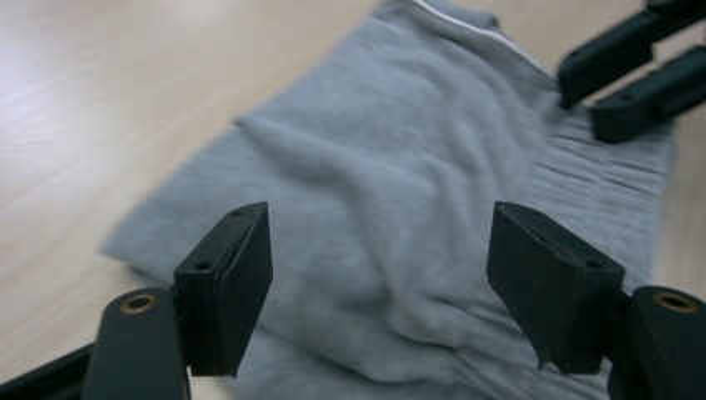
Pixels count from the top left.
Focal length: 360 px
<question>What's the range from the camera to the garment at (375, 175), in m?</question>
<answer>0.160 m</answer>
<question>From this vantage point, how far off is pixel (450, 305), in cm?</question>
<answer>13.6 cm</answer>
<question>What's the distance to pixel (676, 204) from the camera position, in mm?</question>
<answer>203 mm</answer>
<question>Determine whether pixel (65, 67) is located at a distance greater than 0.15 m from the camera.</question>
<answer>yes</answer>
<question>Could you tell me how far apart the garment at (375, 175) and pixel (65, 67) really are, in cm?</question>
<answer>21.3 cm</answer>
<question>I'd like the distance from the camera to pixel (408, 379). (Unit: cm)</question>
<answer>12.6 cm</answer>
